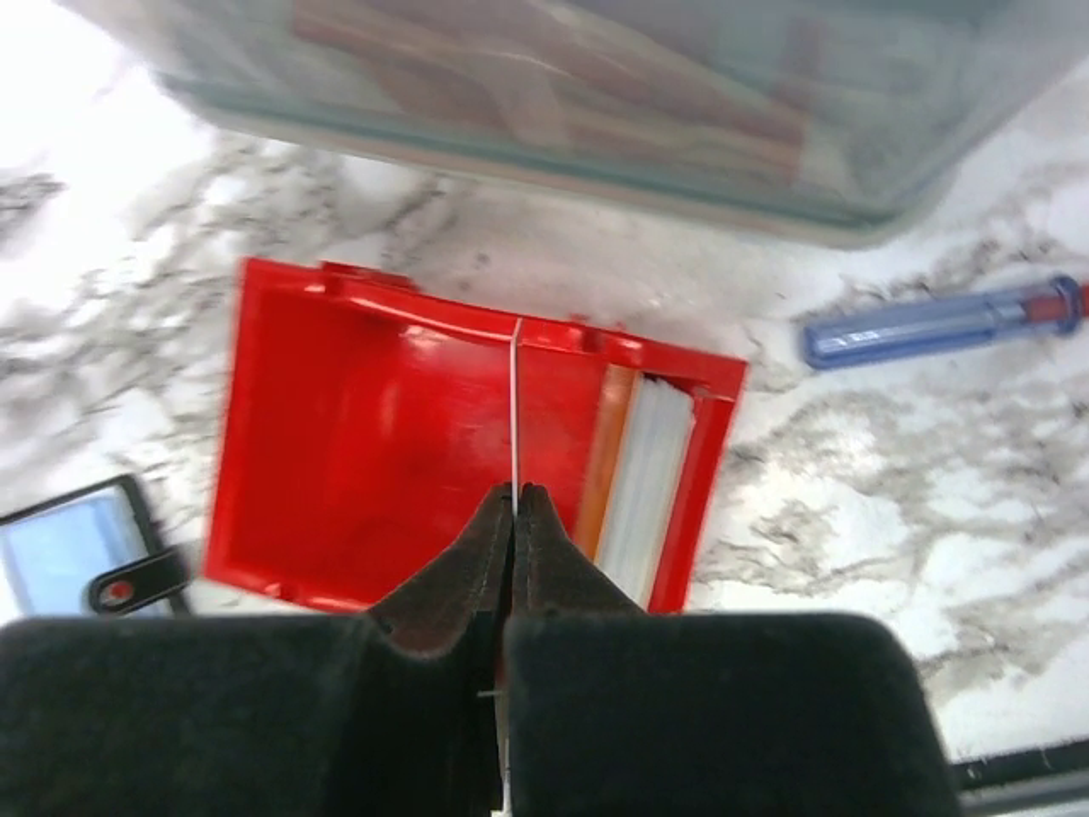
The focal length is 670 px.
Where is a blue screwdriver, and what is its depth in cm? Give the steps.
Location: (945, 324)
Opposite edges: (941, 299), (949, 351)
Size in the image = sqrt((949 - 941)^2 + (351 - 299)^2) = 53 px
Real size: about 2.1 cm
Depth = focal length * real size / size in the image = 670 * 2.1 / 53 = 26.5 cm
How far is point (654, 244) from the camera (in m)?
0.28
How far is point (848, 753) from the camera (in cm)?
2.9
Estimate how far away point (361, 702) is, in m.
0.04
